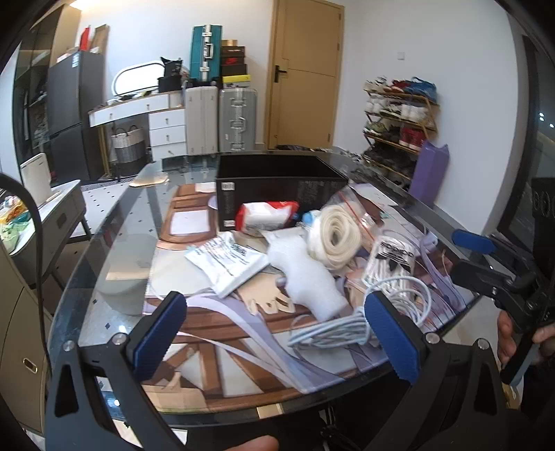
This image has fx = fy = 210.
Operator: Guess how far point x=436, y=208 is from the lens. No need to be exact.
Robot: 1.4 metres.
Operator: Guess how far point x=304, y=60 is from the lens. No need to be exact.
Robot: 1.9 metres.
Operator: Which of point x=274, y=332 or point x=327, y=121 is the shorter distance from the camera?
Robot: Point x=274, y=332.
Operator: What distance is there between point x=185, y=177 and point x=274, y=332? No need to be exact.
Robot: 0.4 metres.
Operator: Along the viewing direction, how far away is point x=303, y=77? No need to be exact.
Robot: 2.0 metres.
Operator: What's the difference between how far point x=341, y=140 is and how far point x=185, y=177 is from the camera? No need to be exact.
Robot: 2.0 metres.
